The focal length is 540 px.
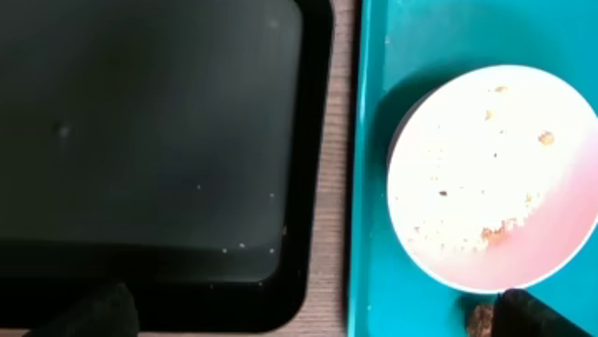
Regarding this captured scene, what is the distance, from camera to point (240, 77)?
0.292m

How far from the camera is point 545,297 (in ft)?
1.147

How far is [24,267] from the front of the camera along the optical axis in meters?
0.305

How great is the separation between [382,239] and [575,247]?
106mm

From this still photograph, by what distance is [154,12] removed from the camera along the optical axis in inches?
10.98

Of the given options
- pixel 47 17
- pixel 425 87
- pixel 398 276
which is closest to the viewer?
pixel 47 17

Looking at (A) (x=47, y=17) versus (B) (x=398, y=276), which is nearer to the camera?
(A) (x=47, y=17)

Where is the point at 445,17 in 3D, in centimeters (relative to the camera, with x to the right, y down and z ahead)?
(8.3, -8.5, 29.8)

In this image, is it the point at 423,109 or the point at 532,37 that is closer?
the point at 423,109

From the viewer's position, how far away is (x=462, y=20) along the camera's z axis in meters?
0.300

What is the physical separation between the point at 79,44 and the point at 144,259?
12.2cm

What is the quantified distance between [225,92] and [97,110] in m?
0.068

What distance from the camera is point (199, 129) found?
0.297 metres

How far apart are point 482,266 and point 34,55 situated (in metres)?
0.267

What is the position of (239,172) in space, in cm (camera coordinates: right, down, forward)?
(-3.3, 0.2, 30.5)

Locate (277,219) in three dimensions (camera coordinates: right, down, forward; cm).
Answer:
(-1.2, 2.8, 31.5)

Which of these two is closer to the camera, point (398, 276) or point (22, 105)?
point (22, 105)

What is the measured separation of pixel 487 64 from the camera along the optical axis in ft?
1.009

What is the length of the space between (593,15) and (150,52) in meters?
0.257

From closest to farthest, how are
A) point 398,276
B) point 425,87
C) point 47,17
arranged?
point 47,17, point 425,87, point 398,276

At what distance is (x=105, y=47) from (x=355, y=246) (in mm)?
174

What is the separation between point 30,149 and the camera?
290 mm

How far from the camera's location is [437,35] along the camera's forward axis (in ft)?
0.985
